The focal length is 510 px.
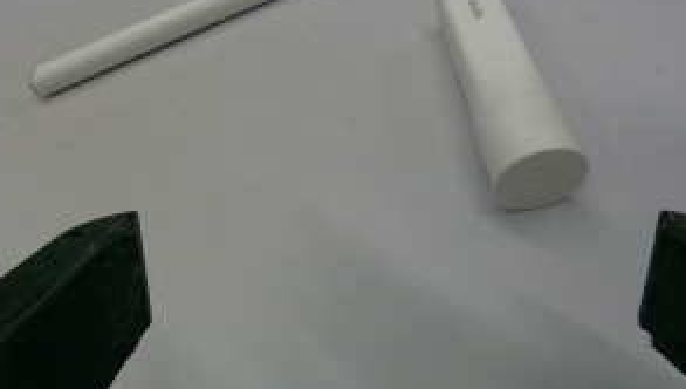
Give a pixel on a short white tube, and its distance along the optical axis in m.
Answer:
(513, 87), 0.141 m

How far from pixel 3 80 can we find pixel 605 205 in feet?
0.87

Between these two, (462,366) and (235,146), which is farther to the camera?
(235,146)

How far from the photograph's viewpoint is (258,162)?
0.576 feet

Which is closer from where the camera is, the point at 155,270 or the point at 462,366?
the point at 462,366

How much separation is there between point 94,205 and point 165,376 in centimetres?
7.5

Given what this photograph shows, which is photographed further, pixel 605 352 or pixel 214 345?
pixel 214 345

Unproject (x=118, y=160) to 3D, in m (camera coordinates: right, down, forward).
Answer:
(-0.085, -0.013, 0.192)

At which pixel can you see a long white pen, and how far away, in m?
(183, 19), 0.227 m

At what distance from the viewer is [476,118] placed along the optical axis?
0.482 ft

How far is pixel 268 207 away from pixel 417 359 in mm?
68

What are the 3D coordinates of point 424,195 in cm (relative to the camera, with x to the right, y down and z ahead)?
(2.5, 0.0, 15.3)

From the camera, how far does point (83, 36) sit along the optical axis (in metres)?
0.25

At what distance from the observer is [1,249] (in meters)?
0.18

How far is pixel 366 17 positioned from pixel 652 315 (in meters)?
0.16

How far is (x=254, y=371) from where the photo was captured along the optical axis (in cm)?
13.3

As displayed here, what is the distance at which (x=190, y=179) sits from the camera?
17.8 cm

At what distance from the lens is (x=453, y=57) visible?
17.1 cm

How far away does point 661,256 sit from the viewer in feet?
0.27
